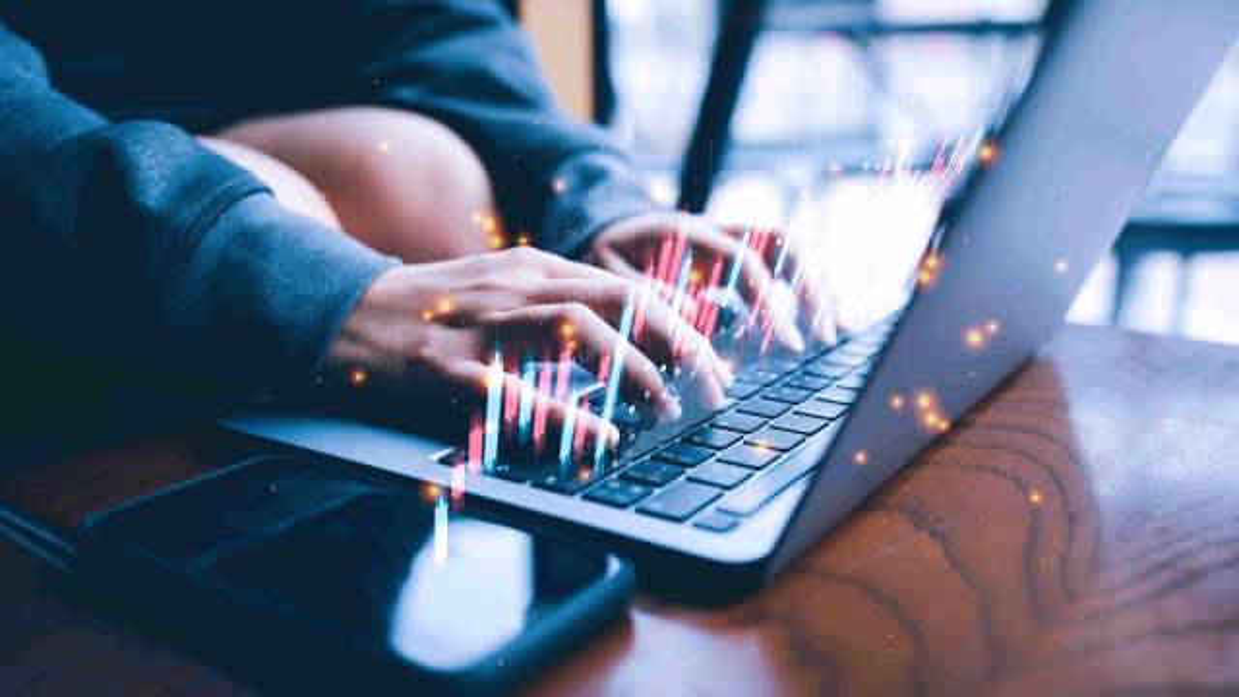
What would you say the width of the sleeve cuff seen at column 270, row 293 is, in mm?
81
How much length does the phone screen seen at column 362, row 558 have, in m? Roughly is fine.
0.15
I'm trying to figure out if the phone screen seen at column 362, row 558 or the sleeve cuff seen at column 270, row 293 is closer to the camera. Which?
phone screen
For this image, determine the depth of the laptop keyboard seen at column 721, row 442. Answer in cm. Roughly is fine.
47
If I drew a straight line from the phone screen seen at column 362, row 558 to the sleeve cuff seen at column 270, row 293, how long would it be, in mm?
167
